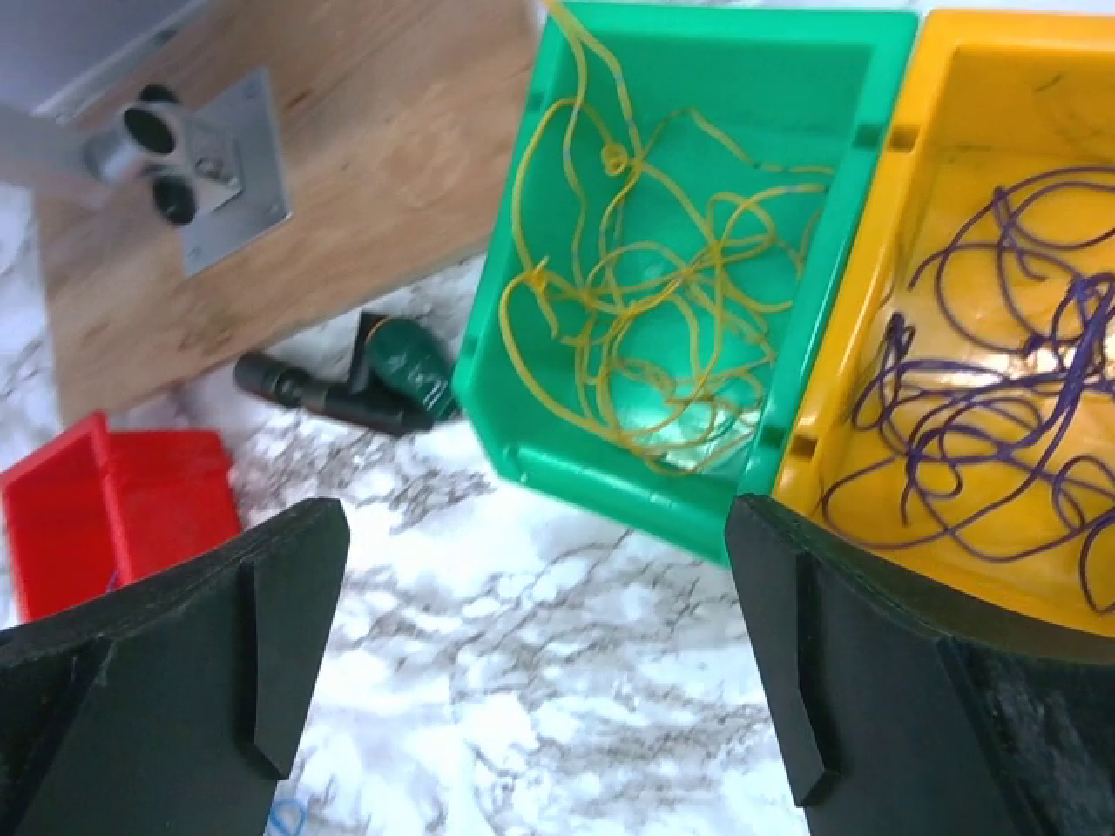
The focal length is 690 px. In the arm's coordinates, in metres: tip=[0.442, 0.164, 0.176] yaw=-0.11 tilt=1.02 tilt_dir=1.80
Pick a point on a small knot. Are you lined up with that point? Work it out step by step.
Small knot: at (614, 155)
Where the gripper would land if lowered vertically: (702, 490)
Error right in the image ≈ -0.029 m
Error up in the image ≈ 0.132 m
Image right, in the arm's axes = (cos(yaw), sin(yaw)) = (cos(-0.11), sin(-0.11)) = (0.994, -0.110)
Image up, in the arm's axes = (-sin(yaw), cos(yaw)) = (0.110, 0.994)
Move = error right × image right + error up × image up = -0.029 × (0.994, -0.110) + 0.132 × (0.110, 0.994) = (-0.014, 0.134) m
Goal = tip + move = (0.442, 0.164) + (-0.014, 0.134) = (0.428, 0.298) m
Length of the move = √((-0.014)² + 0.134²) = 0.135 m
Lined up (within 0.02 m)? 0.135 ≥ 0.02, so no
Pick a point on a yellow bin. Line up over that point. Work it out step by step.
Yellow bin: at (1007, 94)
Where the gripper would land if lowered vertically: (702, 490)
Error right in the image ≈ 0.101 m
Error up in the image ≈ 0.115 m
Image right, in the arm's axes = (cos(yaw), sin(yaw)) = (cos(-0.11), sin(-0.11)) = (0.994, -0.110)
Image up, in the arm's axes = (-sin(yaw), cos(yaw)) = (0.110, 0.994)
Move = error right × image right + error up × image up = 0.101 × (0.994, -0.110) + 0.115 × (0.110, 0.994) = (0.113, 0.103) m
Goal = tip + move = (0.442, 0.164) + (0.113, 0.103) = (0.555, 0.267) m
Length of the move = √(0.113² + 0.103²) = 0.153 m
Lined up before moving (within 0.02 m)? 0.153 ≥ 0.02, so no
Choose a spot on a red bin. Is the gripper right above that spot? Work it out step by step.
Red bin: at (145, 492)
Where the gripper would land if lowered vertically: (702, 490)
Error right in the image ≈ -0.308 m
Error up in the image ≈ -0.002 m
Image right, in the arm's axes = (cos(yaw), sin(yaw)) = (cos(-0.11), sin(-0.11)) = (0.994, -0.110)
Image up, in the arm's axes = (-sin(yaw), cos(yaw)) = (0.110, 0.994)
Move = error right × image right + error up × image up = -0.308 × (0.994, -0.110) + (-0.002) × (0.110, 0.994) = (-0.306, 0.032) m
Goal = tip + move = (0.442, 0.164) + (-0.306, 0.032) = (0.136, 0.196) m
Length of the move = √((-0.306)² + 0.032²) = 0.308 m
Lined up (within 0.02 m)? 0.308 ≥ 0.02, so no
